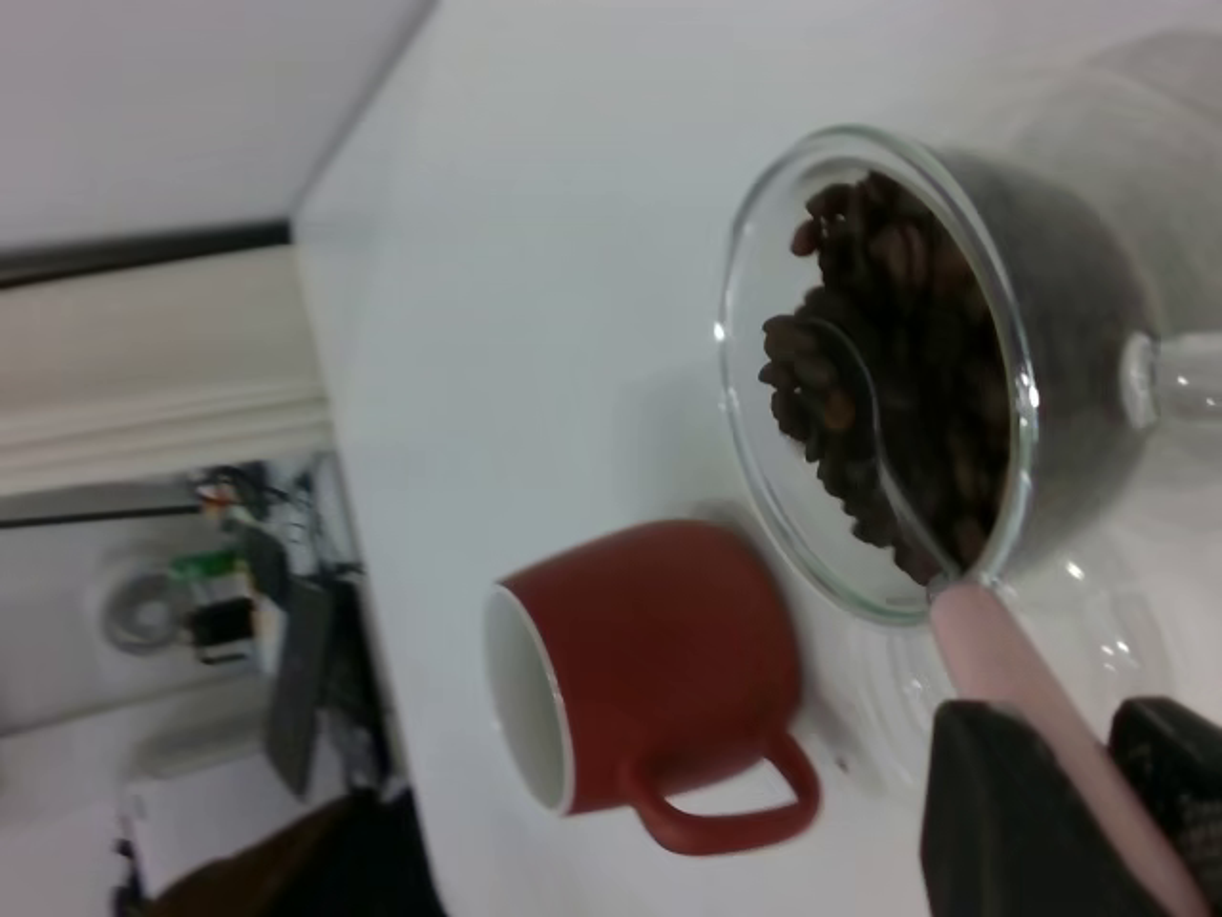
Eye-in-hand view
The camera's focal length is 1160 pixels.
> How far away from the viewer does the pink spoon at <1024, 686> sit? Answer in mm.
approx. 128 mm
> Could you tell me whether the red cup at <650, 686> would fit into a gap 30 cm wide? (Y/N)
Y
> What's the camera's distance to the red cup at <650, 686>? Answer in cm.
approx. 35.6 cm
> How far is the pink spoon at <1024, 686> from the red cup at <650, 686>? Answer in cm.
approx. 23.5 cm
